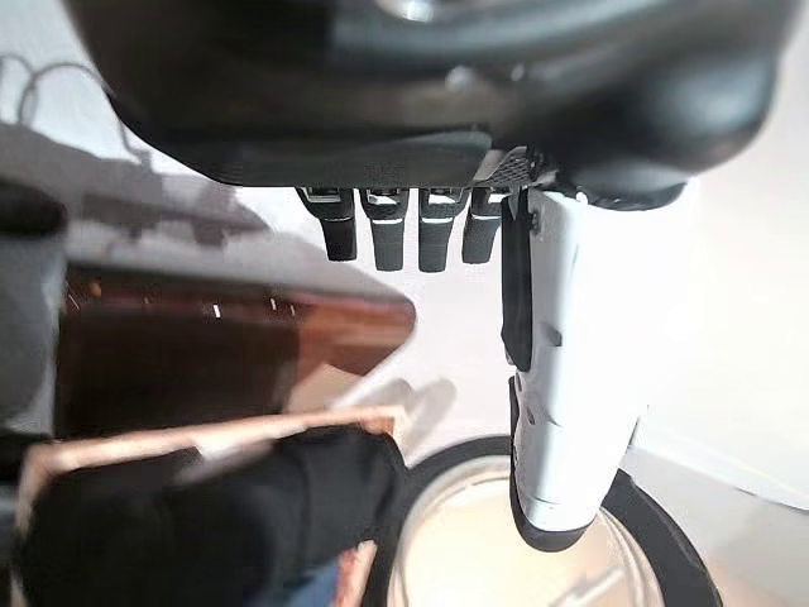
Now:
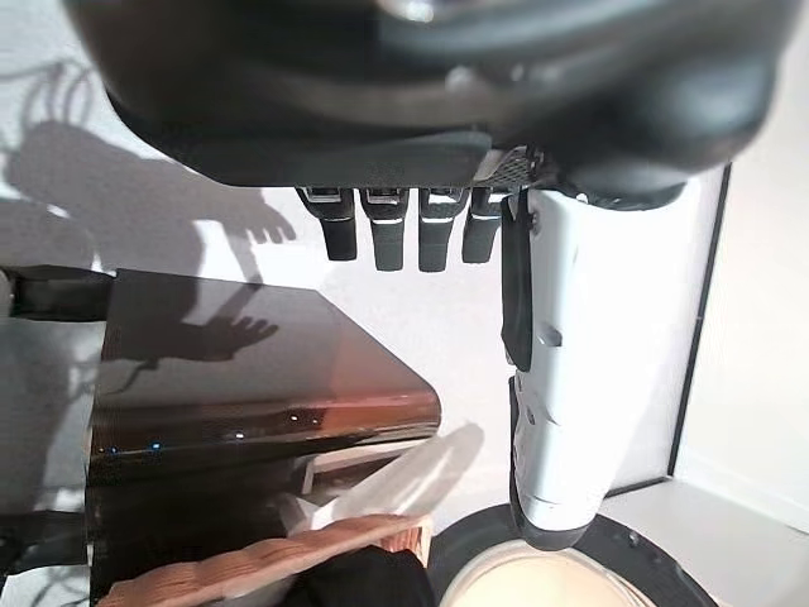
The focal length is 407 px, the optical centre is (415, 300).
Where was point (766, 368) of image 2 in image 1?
[723, 341]
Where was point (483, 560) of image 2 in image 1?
[453, 483]
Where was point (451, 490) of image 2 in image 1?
[423, 440]
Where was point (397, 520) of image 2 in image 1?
[372, 408]
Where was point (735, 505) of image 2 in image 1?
[689, 470]
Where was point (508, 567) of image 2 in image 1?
[477, 490]
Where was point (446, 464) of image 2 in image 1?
[419, 416]
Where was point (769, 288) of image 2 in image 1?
[729, 266]
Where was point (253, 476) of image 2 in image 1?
[231, 354]
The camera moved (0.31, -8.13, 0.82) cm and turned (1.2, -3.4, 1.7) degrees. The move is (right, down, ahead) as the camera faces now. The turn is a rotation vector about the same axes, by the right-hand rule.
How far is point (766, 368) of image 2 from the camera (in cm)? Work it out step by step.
Same point in image 1: (723, 341)
Lens distortion: small
Without the rotation = (723, 341) rotated by (-1.2, 3.4, -1.7) degrees = (765, 342)
Disparity in y = 342 - 368 = -26 px
Pixels from centre = 342 - 300 = 42 px
Depth = (focal length × move down - pixels from centre × move ahead) / disparity = (407 × (-8.13) - 42 × 0.82) / (-26) = (-3308.91 - 34.44) / (-26) = -3343.35 / (-26) = 128.6 cm
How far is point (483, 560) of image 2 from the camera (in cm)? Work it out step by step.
Same point in image 1: (453, 483)
Lens distortion: small
Without the rotation = (453, 483) rotated by (-1.2, 3.4, -1.7) degrees = (484, 493)
Disparity in y = 493 - 560 = -67 px
Pixels from centre = 493 - 300 = 193 px
Depth = (focal length × move down - pixels from centre × move ahead) / disparity = (407 × (-8.13) - 193 × 0.82) / (-67) = (-3308.91 - 158.26) / (-67) = -3467.17 / (-67) = 51.7 cm
